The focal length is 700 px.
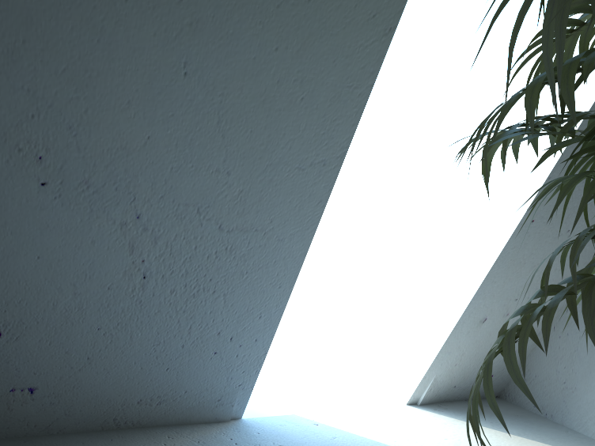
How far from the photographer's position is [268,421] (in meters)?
2.39

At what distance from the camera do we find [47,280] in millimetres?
1733

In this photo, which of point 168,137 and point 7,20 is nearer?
point 7,20

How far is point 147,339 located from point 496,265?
1.11m

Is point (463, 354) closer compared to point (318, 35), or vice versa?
point (318, 35)

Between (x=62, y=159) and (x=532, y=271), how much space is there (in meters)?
1.55

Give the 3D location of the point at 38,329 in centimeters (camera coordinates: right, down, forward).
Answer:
(-69, 28, 183)

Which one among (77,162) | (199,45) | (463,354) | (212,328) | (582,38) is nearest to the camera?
(582,38)

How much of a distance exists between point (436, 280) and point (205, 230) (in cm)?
106

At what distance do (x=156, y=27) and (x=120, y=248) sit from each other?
0.59 metres

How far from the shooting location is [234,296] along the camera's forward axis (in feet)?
6.49

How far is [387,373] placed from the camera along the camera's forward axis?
110 inches

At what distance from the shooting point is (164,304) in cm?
192

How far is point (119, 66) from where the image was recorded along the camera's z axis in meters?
1.42

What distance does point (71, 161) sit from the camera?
1530 mm

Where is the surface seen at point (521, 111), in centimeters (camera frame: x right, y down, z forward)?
(68, -34, 215)

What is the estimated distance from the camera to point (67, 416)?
211 cm

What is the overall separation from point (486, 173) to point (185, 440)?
177 cm

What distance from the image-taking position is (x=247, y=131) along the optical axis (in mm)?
1620

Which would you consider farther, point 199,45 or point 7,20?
point 199,45

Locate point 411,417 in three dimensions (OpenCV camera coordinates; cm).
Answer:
(41, 70, 252)

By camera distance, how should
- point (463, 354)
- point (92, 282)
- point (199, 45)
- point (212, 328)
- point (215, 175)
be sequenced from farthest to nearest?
point (463, 354) → point (212, 328) → point (92, 282) → point (215, 175) → point (199, 45)

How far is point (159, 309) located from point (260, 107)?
0.67 metres
